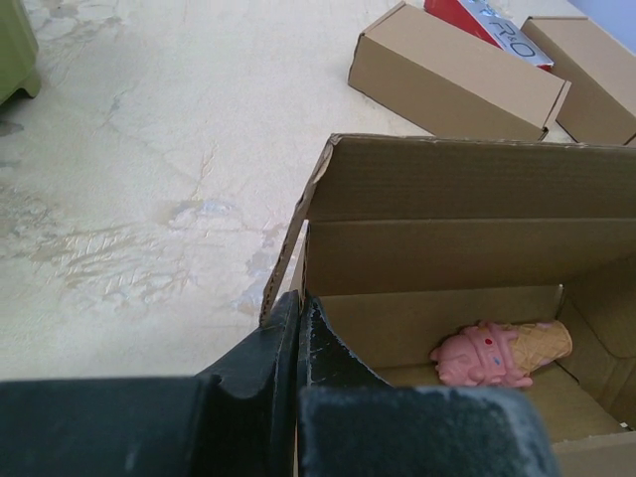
Which is farther out, the surface at (207, 164) or the surface at (370, 247)?
1: the surface at (207, 164) 2: the surface at (370, 247)
1
Quick check: how far is the surface at (496, 127) from the surface at (409, 176)?
1: 26.8 cm 2: 15.1 cm
1
Find the distance between the surface at (409, 176) and the camera.
1: 6.3 cm 2: 10.5 cm
2
